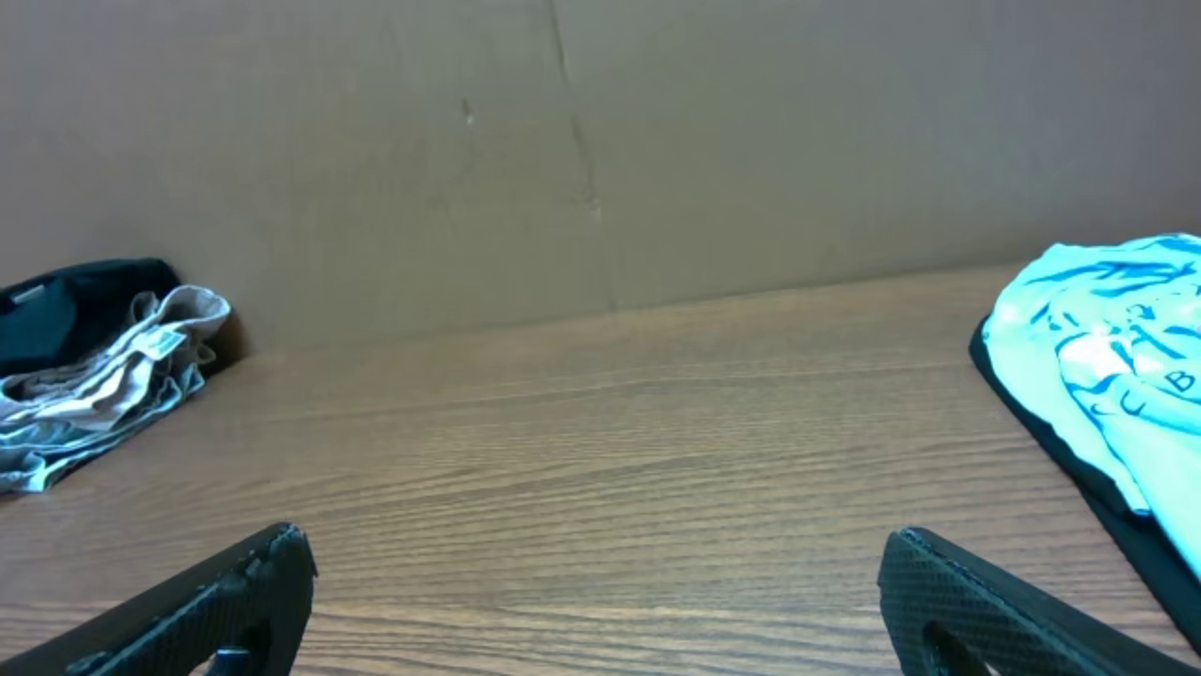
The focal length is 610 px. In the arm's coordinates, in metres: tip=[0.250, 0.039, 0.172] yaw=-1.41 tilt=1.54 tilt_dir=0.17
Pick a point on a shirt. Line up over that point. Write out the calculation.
Shirt: pixel (1108, 357)
Going straight down, the gripper lands: below the image
Offset right in the image ≈ 0.282 m
Offset up in the image ≈ 0.256 m
Image right, in the arm's axes = (cos(yaw), sin(yaw)) = (cos(-1.41), sin(-1.41)) = (0.160, -0.987)
Image up, in the arm's axes = (-sin(yaw), cos(yaw)) = (0.987, 0.160)
Move = offset right × image right + offset up × image up = 0.282 × (0.160, -0.987) + 0.256 × (0.987, 0.160) = (0.298, -0.237) m
New position = tip + move = (0.250, 0.039) + (0.298, -0.237) = (0.548, -0.198) m
Length of the move = √(0.298² + (-0.237)²) = 0.381 m
Lined up already (within 0.02 m)? 0.381 ≥ 0.02, so no
